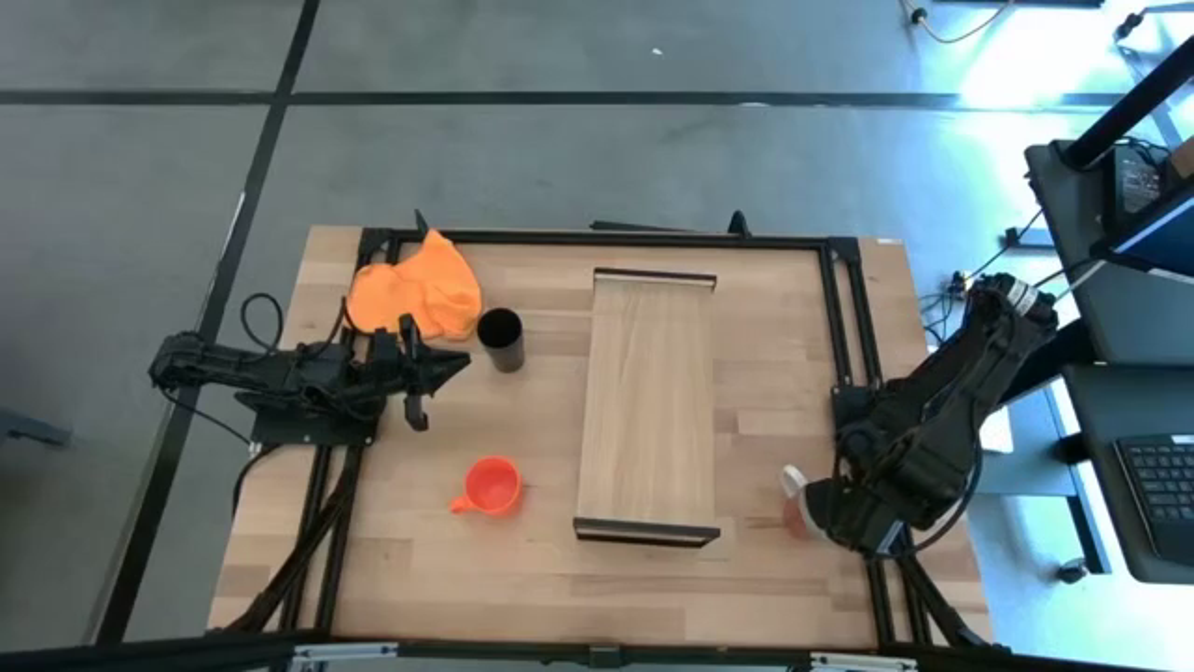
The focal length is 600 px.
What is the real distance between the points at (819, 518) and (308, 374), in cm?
70.3
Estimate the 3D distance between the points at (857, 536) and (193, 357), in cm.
93.6
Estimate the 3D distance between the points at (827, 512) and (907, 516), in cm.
13.6
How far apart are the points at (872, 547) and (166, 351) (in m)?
1.04
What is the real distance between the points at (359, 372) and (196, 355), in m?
0.25
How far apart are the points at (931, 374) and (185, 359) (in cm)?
107.8
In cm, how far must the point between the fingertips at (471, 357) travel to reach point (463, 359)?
1.3
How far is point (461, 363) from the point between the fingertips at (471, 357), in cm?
1.9
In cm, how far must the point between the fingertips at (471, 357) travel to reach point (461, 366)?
2.0
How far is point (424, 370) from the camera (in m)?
0.86
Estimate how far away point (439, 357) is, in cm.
89.0
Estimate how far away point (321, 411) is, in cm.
91.6
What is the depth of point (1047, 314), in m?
0.69
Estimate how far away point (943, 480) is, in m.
0.62
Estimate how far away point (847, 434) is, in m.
0.81
